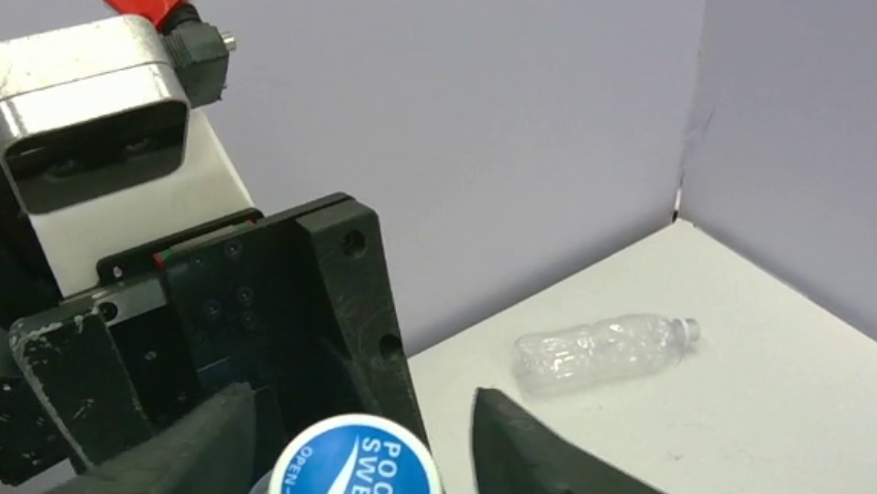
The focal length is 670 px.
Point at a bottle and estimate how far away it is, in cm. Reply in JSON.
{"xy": [579, 357], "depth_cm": 80.2}
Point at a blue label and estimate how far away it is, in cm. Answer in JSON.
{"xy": [353, 484], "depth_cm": 12.6}
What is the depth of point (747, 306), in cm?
81.1
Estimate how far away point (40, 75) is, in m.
0.141
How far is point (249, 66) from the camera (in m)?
0.558
